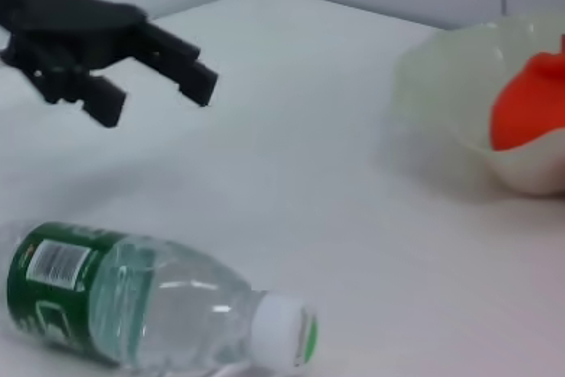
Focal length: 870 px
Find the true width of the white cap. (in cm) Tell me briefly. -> Close to 2.8 cm.
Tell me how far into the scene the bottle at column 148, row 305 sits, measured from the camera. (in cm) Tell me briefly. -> 39.9 cm.
